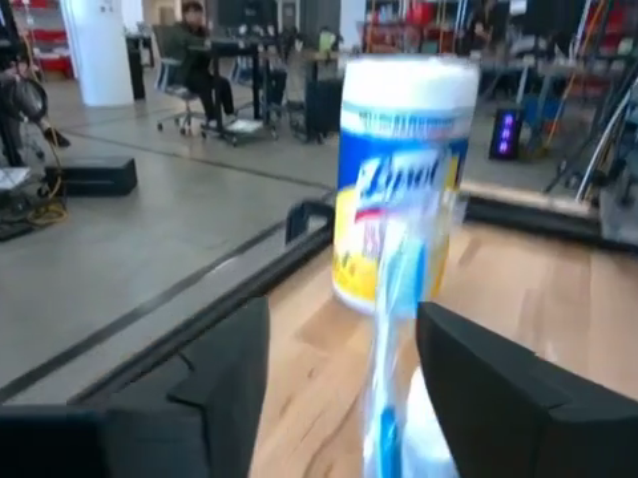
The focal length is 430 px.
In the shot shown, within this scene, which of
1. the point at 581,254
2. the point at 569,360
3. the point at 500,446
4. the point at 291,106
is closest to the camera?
the point at 500,446

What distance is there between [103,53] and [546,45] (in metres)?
4.416

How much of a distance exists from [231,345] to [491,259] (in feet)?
1.566

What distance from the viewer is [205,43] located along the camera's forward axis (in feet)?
12.171

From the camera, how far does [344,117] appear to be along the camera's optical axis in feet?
1.150

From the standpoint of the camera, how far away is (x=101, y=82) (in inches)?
182.05

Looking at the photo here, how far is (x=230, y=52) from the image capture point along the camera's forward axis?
3779mm

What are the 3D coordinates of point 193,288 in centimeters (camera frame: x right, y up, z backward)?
(-60.7, -24.0, -205.3)

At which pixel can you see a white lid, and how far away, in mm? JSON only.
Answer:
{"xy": [411, 84], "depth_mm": 314}

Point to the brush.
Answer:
[387,331]

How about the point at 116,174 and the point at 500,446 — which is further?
the point at 116,174

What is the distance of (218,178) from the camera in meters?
3.485

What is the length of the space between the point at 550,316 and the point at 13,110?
3.442 meters

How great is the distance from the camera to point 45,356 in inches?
62.35

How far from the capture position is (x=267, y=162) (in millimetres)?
3932

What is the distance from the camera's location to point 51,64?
5072 millimetres

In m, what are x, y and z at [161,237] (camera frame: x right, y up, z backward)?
(-0.944, 0.012, -2.542)

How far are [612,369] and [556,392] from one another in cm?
35.0

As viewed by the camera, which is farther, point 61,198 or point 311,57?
point 311,57
